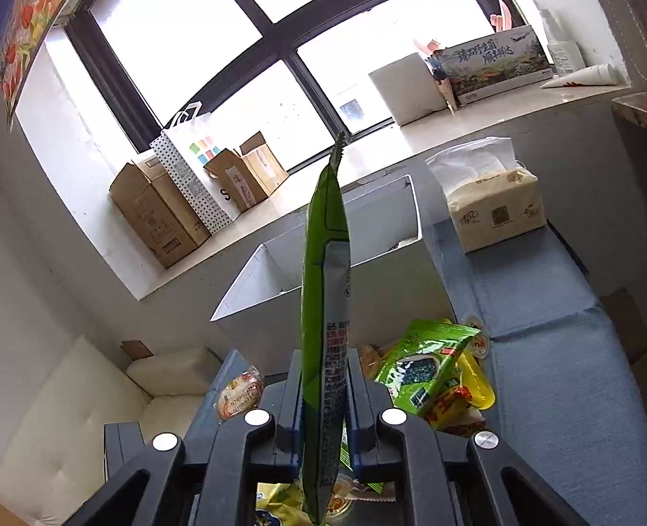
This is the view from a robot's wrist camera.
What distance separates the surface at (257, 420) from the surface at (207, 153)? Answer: approx 106.4 centimeters
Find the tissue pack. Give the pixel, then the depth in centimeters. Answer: (494, 208), 34.6 centimeters
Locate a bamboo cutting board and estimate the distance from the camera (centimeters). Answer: This image doesn't seem to have a bamboo cutting board in it.
